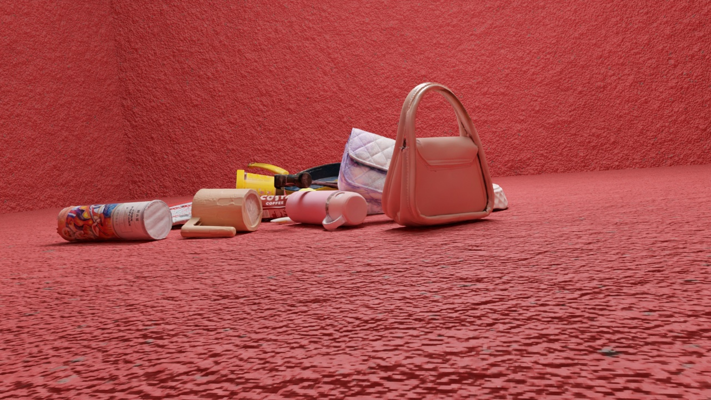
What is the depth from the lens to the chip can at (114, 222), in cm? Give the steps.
Opposite edges: (58, 221), (172, 220)
True span across the view ≈ 21.1 cm
Span in the image = √((172 − 58)² + (221 − 220)²) = 114 px
Focal length ≈ 510 px
Depth = focal length × true span ÷ span in the image = 510 × 21.1 ÷ 114 = 94.4 cm
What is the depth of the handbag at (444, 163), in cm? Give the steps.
Opposite edges: (437, 82), (437, 225)
True span across the view ≈ 23.5 cm
Span in the image = 225 − 82 = 143 px
Depth = focal length × true span ÷ span in the image = 510 × 23.5 ÷ 143 = 83.8 cm
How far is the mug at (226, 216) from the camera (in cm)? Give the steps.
Opposite edges: (191, 213), (262, 213)
True span across the view ≈ 13.0 cm
Span in the image = 262 − 191 = 71 px
Depth = focal length × true span ÷ span in the image = 510 × 13.0 ÷ 71 = 93.4 cm
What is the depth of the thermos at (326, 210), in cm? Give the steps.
Opposite edges: (285, 211), (367, 209)
True span across the view ≈ 15.2 cm
Span in the image = √((367 − 285)² + (211 − 209)²) = 82 px
Depth = focal length × true span ÷ span in the image = 510 × 15.2 ÷ 82 = 94.5 cm
